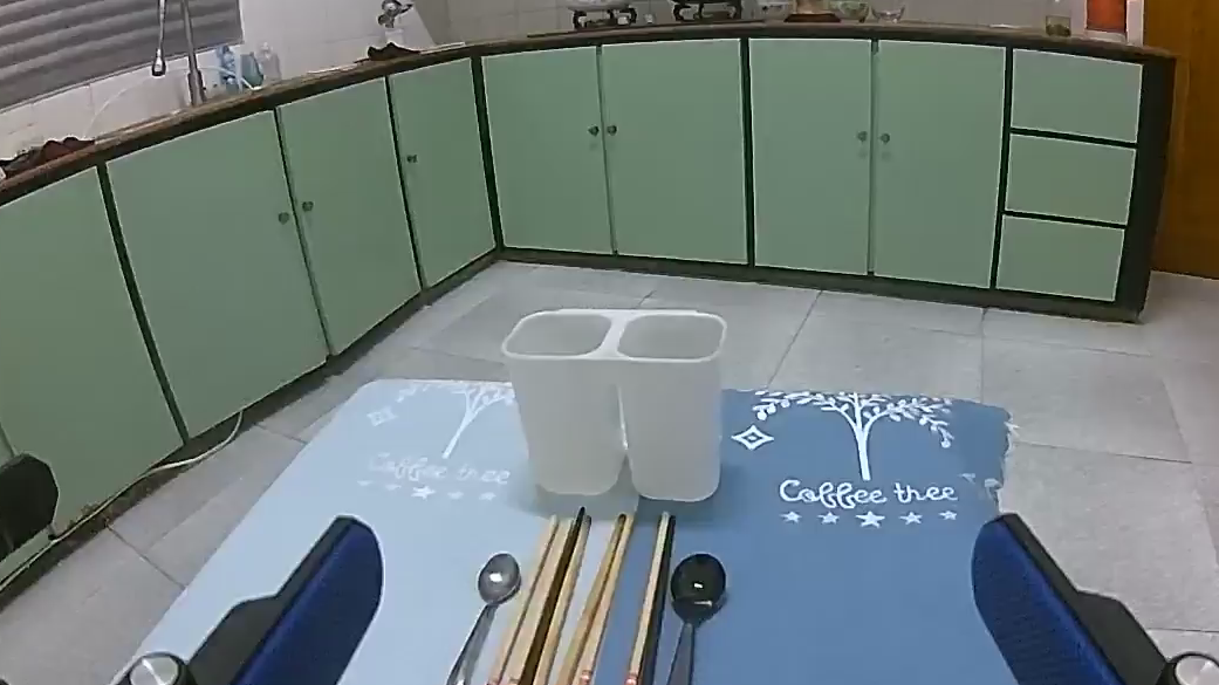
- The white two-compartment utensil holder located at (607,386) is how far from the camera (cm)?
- In camera coordinates, the white two-compartment utensil holder located at (607,386) has a depth of 48.8 cm.
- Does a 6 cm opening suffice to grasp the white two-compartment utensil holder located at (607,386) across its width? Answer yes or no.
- no
